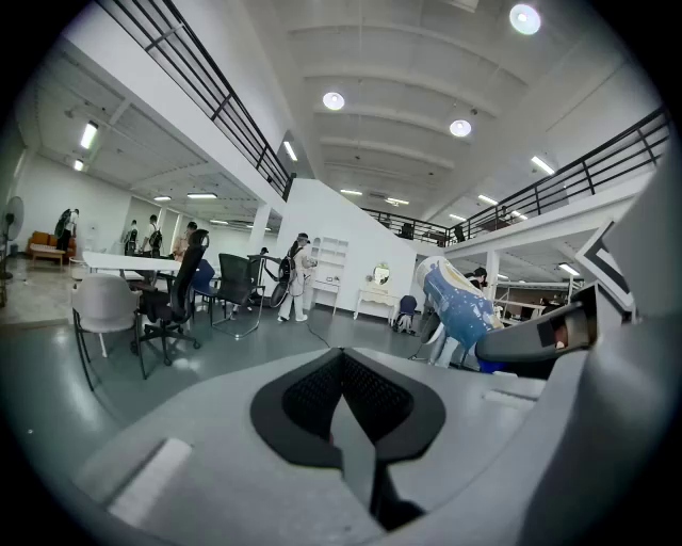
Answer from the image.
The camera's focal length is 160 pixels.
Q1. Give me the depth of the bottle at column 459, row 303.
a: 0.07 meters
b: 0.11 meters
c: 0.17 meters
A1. c

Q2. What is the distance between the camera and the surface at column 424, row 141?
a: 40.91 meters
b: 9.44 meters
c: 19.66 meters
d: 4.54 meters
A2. d

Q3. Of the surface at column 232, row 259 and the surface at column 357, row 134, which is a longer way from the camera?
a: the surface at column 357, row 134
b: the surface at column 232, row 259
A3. a

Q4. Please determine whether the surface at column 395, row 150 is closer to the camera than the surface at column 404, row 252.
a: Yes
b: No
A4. b

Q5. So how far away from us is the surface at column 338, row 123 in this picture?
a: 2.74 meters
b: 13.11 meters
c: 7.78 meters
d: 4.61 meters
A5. d

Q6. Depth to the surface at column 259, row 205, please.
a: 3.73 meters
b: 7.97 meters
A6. a

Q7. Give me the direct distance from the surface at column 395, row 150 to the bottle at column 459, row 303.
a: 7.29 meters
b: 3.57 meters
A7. a

